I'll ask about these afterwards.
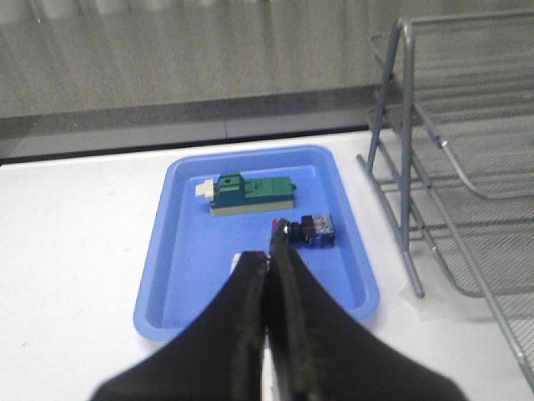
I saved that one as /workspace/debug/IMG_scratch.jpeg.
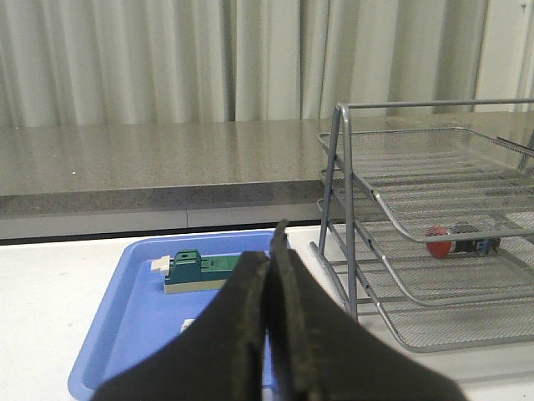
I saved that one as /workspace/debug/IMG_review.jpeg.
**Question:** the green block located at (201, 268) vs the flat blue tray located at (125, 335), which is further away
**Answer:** the green block

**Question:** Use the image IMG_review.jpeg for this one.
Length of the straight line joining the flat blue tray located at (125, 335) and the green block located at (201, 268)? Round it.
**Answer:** 0.13 m

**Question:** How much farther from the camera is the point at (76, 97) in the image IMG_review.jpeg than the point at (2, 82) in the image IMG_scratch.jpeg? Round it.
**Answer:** 0.42 m

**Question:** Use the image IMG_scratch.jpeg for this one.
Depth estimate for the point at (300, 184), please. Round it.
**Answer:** 0.63 m

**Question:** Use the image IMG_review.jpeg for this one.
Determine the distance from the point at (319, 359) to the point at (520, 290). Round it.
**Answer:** 0.46 m

